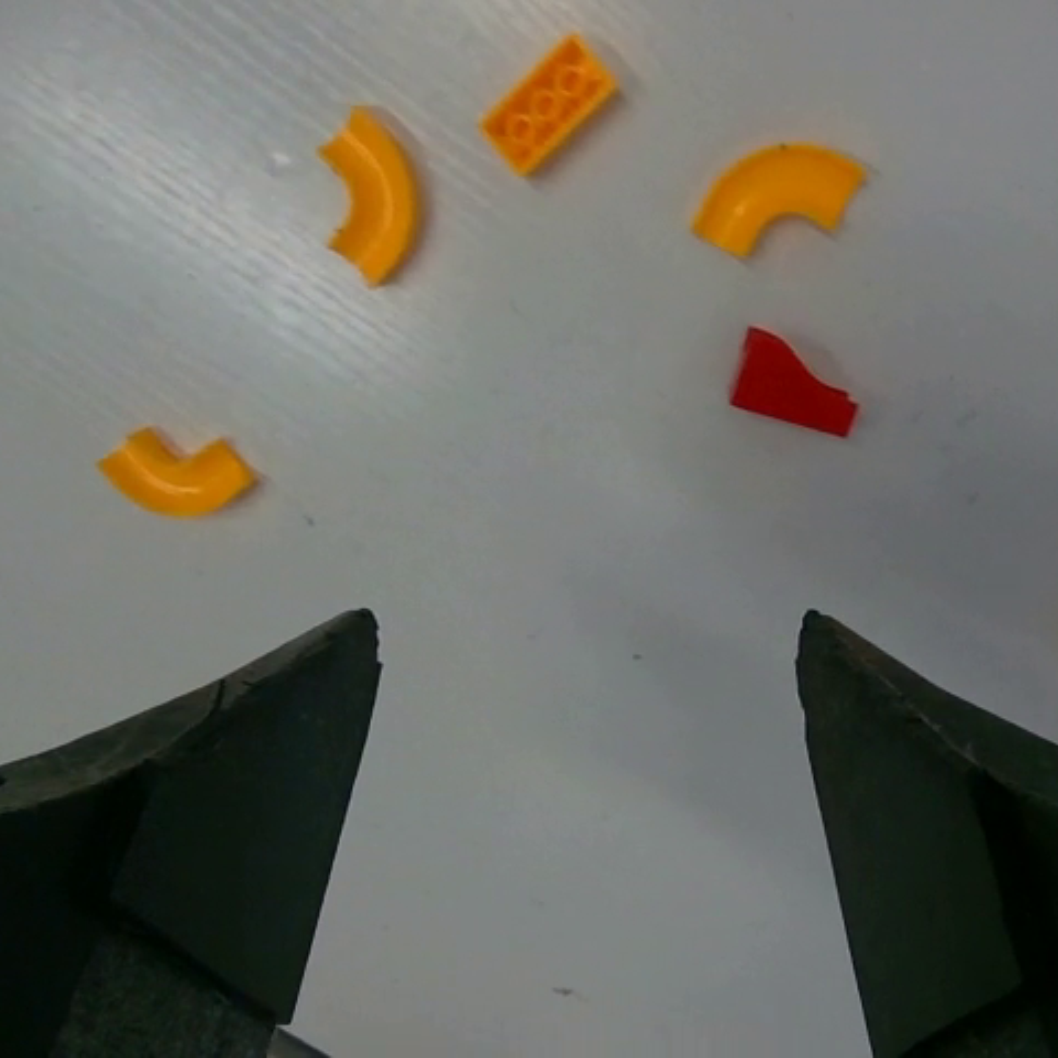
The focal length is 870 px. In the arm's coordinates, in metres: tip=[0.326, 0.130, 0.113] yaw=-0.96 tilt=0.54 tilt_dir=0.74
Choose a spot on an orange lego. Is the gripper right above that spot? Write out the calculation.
Orange lego: pixel (565, 89)
Going straight down, the gripper lands at: (629, 473)
Error right in the picture ≈ -0.015 m
Error up in the picture ≈ 0.097 m
Picture right, in the arm's axes = (cos(yaw), sin(yaw)) = (cos(-0.96), sin(-0.96)) = (0.574, -0.819)
Picture up, in the arm's axes = (-sin(yaw), cos(yaw)) = (0.819, 0.574)
Move = error right × picture right + error up × picture up = -0.015 × (0.574, -0.819) + 0.097 × (0.819, 0.574) = (0.071, 0.068) m
New position = tip + move = (0.326, 0.130) + (0.071, 0.068) = (0.397, 0.198) m
Distance to move = √(0.071² + 0.068²) = 0.098 m
Lined up (within 0.02 m)? 0.098 ≥ 0.02, so no
